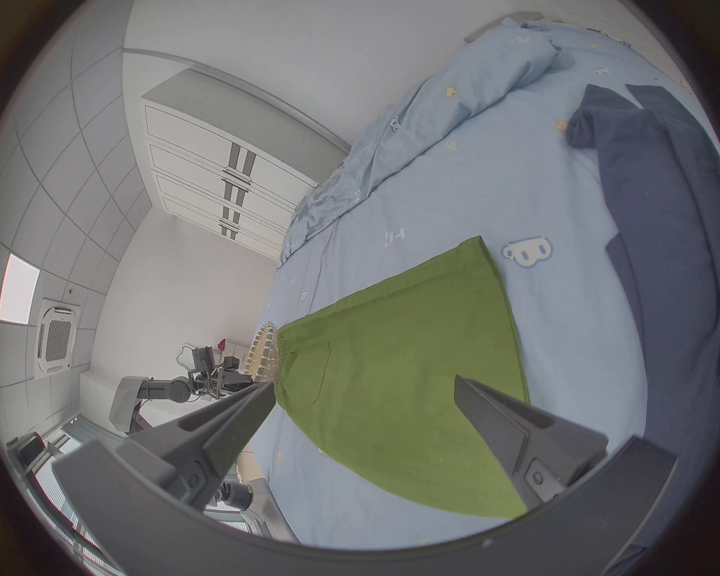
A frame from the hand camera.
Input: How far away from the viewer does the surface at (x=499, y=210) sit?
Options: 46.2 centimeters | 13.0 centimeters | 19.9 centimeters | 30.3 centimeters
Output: 19.9 centimeters
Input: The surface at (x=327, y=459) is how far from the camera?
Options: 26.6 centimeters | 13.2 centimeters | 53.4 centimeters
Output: 26.6 centimeters
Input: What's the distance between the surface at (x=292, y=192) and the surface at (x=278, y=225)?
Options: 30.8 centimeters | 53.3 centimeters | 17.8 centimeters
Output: 53.3 centimeters
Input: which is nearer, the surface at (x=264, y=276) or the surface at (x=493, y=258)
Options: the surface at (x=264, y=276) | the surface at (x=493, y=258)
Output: the surface at (x=493, y=258)
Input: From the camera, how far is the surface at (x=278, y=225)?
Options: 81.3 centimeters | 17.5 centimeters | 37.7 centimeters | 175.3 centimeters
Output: 175.3 centimeters
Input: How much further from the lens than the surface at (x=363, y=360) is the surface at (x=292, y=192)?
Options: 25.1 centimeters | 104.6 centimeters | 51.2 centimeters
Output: 104.6 centimeters
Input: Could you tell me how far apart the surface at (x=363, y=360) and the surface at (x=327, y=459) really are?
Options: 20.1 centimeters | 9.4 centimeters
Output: 20.1 centimeters
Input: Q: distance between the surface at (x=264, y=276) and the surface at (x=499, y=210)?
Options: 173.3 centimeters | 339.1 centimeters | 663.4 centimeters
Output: 339.1 centimeters
